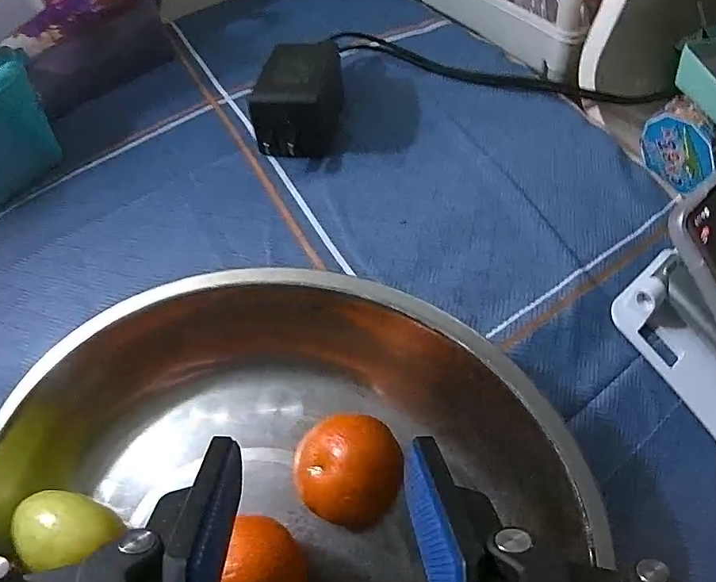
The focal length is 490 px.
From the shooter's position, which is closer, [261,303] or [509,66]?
[261,303]

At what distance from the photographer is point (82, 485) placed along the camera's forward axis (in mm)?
162

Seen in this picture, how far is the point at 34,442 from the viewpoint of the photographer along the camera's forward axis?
15.4 centimetres

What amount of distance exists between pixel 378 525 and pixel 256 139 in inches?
7.74

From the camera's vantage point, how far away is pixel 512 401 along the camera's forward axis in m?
0.149

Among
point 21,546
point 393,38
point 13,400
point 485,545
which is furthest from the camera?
point 393,38

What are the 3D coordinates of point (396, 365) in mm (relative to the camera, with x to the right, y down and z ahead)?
(14, 27, 174)

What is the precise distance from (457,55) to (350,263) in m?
0.195

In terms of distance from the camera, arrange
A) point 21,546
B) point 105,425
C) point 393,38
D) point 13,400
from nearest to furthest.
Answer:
point 21,546
point 13,400
point 105,425
point 393,38

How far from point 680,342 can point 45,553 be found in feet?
0.873

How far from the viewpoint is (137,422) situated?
0.176 m

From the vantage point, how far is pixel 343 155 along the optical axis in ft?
0.837

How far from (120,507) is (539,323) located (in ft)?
0.618

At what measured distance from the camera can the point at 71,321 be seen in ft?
0.674

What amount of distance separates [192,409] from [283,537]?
0.071 m

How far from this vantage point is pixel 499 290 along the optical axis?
8.14 inches

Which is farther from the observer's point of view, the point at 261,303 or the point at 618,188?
the point at 618,188

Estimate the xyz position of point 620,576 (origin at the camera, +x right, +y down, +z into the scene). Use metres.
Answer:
(0.048, 0.049, 0.066)

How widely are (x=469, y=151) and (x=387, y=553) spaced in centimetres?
20.3

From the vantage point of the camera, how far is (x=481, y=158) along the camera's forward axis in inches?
9.91

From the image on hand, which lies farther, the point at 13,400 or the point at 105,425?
the point at 105,425

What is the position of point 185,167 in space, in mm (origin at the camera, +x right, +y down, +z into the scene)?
(-97, -72, 259)

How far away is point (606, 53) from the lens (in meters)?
0.250
